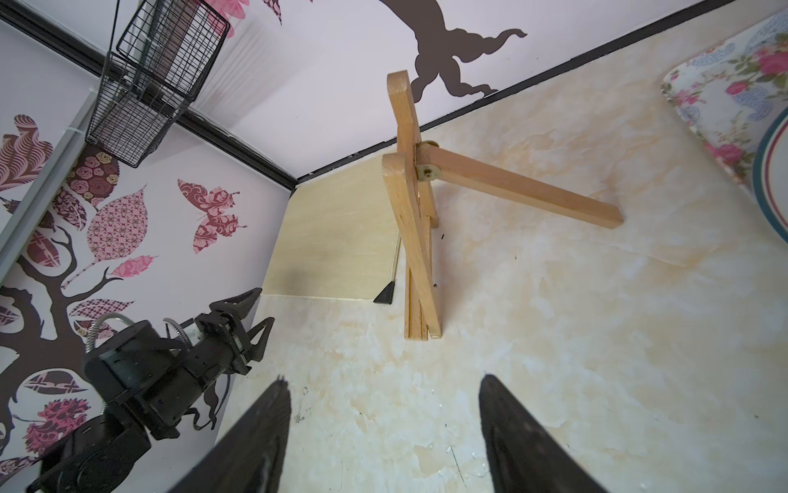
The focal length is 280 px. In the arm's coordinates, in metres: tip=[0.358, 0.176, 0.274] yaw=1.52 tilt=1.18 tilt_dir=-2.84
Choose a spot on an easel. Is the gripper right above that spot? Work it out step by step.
Easel: pixel (420, 163)
Going straight down, the gripper lands at: (562, 422)
Offset right in the picture: about -0.003 m
Offset up in the picture: about 0.145 m
Picture right, in the arm's axes = (cos(yaw), sin(yaw)) = (cos(1.52), sin(1.52)) = (0.051, 0.999)
Picture up, in the arm's axes = (-sin(yaw), cos(yaw)) = (-0.999, 0.051)
Move = offset right * picture right + offset up * picture up = -0.003 * (0.051, 0.999) + 0.145 * (-0.999, 0.051) = (-0.145, 0.004) m
Target = tip + move = (0.358, 0.176) + (-0.145, 0.004) = (0.213, 0.180) m
Distance to move = sqrt((-0.145)^2 + 0.004^2) = 0.145 m
Lined up (within 0.02 m)? 0.145 >= 0.02, so no
